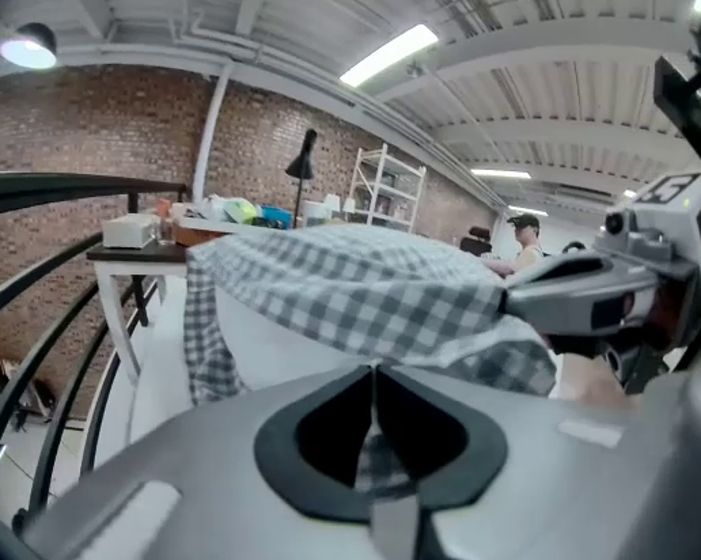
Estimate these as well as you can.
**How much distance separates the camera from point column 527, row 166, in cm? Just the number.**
305.9

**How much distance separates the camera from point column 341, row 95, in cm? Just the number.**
224.4

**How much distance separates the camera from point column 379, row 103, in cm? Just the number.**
226.8

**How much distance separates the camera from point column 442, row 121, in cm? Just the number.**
283.3

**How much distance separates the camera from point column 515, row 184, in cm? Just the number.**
409.3

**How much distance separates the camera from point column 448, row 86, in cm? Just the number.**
187.8

